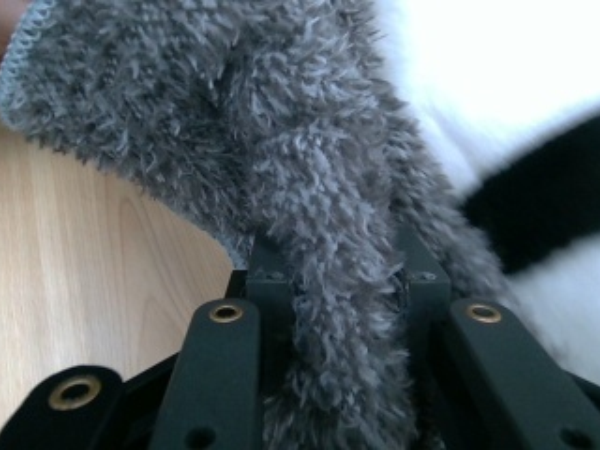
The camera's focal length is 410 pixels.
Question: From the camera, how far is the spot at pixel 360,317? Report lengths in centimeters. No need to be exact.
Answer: Approximately 7 cm.

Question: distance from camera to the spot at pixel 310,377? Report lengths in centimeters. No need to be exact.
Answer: I'd say 7 cm.

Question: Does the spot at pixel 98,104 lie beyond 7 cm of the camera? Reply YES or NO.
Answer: YES

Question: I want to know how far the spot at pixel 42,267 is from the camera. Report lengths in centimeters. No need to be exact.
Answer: That's 20 cm.

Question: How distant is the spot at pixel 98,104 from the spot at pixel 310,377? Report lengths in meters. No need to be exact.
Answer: Best guess: 0.07 m.

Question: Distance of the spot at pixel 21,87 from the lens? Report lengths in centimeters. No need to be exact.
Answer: I'd estimate 9 cm.

